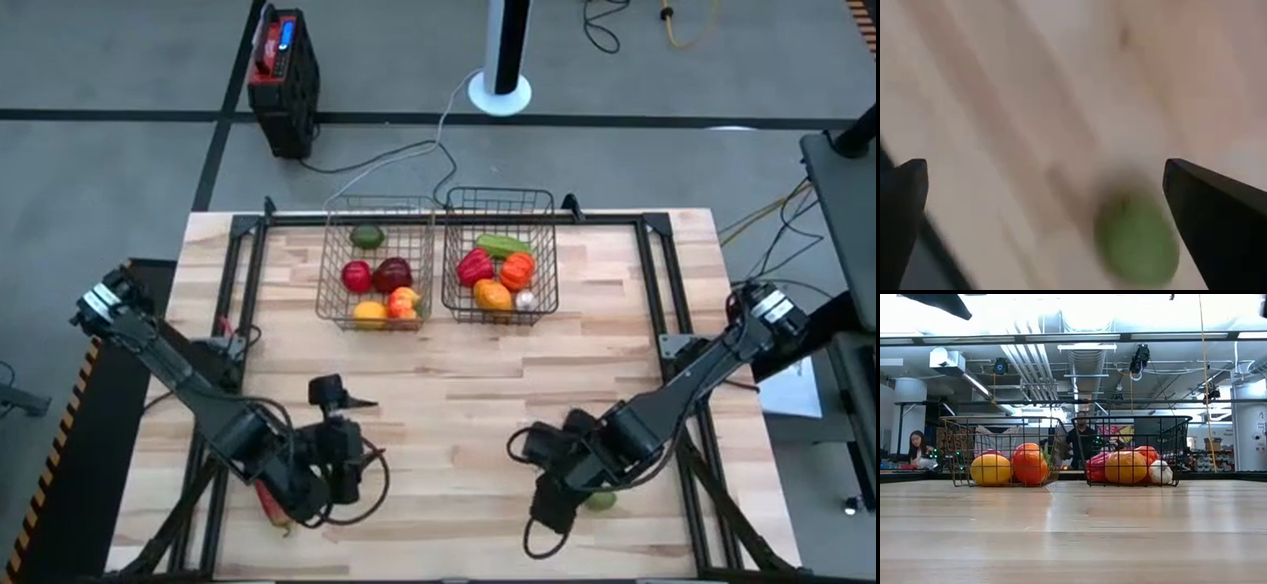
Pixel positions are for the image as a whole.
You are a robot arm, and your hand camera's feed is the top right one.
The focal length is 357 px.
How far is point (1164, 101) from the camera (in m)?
0.211
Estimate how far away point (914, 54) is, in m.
0.241
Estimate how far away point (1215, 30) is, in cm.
19.6
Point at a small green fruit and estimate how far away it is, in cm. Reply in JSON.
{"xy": [1138, 241], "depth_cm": 19.8}
